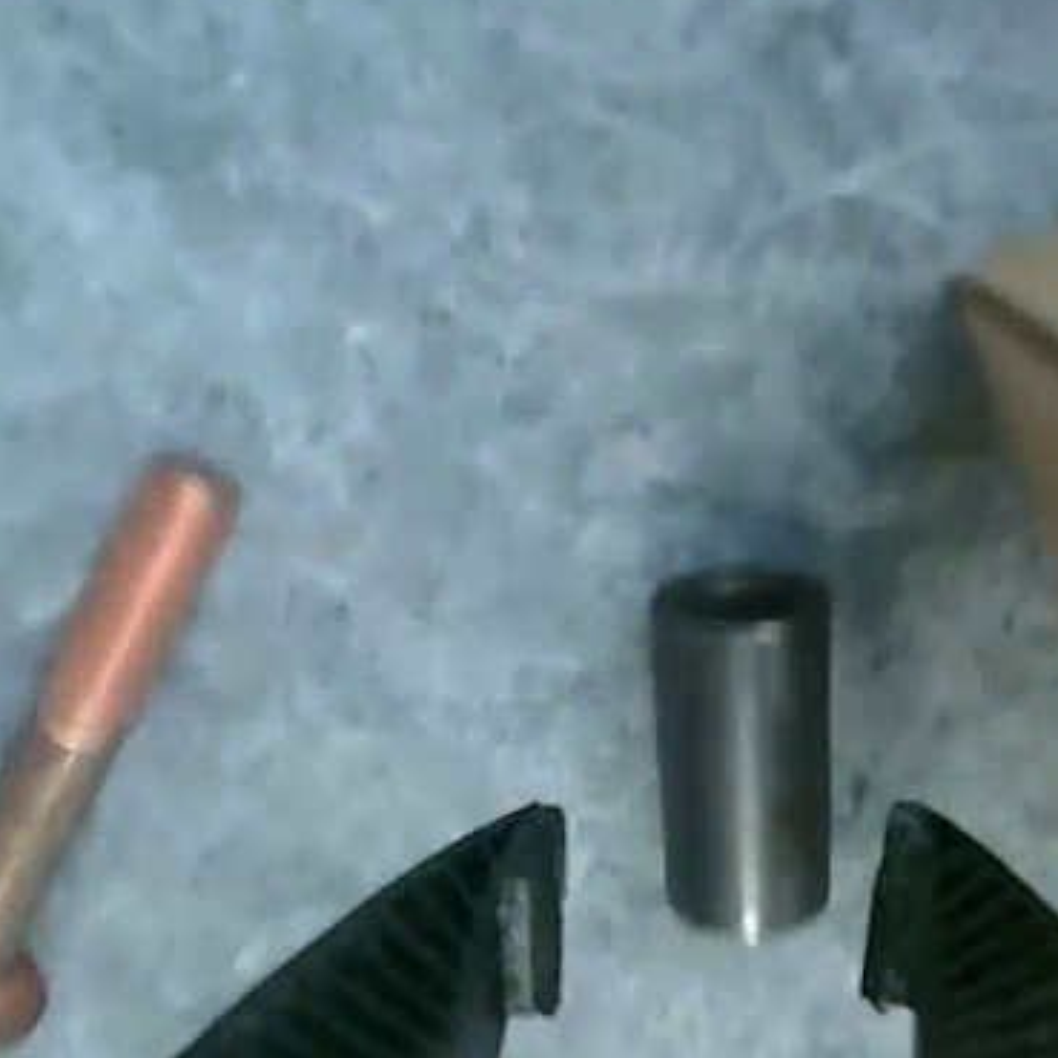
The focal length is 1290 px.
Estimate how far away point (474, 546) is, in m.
0.133
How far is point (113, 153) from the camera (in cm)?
11.9
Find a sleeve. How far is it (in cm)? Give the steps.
Position in the image: (738, 749)
Opposite edges: (739, 566), (739, 939)
Span in the image = 939 - 566 = 373 px
Physical span ≈ 3.8 cm
Depth = focal length × physical span / span in the image = 1290 × 3.8 / 373 = 13.1 cm
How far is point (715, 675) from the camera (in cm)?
12.1
